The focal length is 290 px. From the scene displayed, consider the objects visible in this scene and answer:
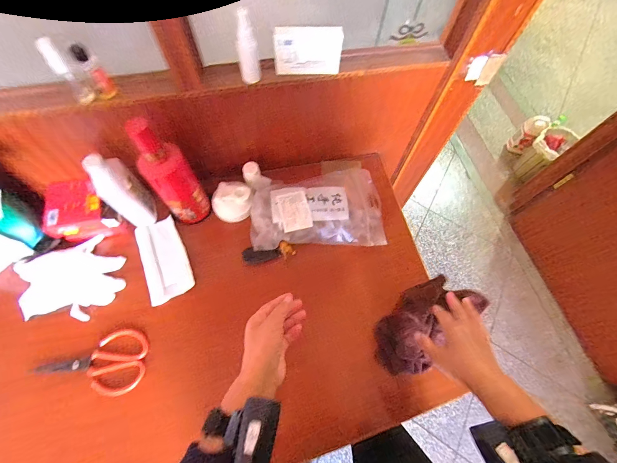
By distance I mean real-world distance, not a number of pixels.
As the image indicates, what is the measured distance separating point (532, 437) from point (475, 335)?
12.6cm

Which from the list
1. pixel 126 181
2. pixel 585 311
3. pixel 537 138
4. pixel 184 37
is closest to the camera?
pixel 184 37

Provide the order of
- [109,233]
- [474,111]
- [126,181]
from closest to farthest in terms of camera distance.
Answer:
1. [126,181]
2. [109,233]
3. [474,111]

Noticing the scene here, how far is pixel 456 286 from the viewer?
51.09 inches

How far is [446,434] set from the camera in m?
1.11

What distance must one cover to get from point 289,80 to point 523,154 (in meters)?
1.56

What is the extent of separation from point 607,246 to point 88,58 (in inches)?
65.98

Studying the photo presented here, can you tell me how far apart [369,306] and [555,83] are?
6.946ft

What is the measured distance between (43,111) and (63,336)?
0.38 meters

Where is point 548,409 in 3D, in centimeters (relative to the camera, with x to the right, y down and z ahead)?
(97.6, 72.3, 115.8)

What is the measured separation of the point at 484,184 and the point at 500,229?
27.0 centimetres

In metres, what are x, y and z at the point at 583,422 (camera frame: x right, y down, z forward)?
(1.091, 0.759, 1.132)

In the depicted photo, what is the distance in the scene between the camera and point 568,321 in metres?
1.30

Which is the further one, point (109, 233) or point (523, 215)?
point (523, 215)

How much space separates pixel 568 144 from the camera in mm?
1334

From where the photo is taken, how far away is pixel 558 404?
45.45 inches

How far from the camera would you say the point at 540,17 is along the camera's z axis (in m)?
2.00

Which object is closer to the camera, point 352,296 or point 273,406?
point 273,406

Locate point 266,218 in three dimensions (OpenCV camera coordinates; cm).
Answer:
(-8.5, -2.7, 57.2)

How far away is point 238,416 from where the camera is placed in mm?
287

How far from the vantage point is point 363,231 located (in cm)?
62.3

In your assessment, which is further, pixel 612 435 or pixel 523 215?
pixel 523 215

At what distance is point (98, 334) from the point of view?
1.722ft
